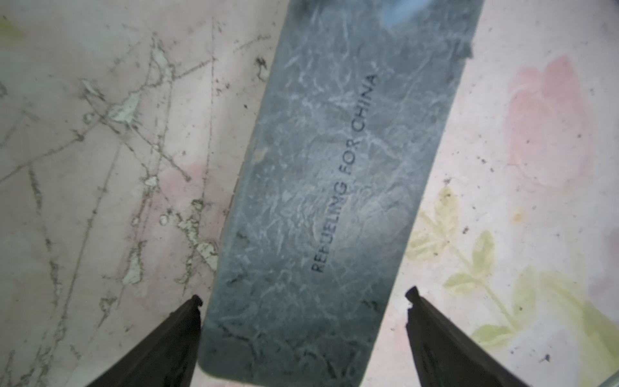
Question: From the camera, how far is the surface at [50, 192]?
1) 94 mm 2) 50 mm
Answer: 1

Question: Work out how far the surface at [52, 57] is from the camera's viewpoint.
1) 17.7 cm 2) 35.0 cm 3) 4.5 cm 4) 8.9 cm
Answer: 4

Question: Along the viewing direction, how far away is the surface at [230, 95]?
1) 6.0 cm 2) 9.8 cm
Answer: 2

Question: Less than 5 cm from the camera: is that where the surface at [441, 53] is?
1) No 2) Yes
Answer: 1

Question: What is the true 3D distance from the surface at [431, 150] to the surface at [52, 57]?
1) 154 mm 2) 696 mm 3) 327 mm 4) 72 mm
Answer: 1

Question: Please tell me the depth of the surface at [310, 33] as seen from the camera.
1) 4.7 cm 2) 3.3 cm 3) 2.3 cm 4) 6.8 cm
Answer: 4

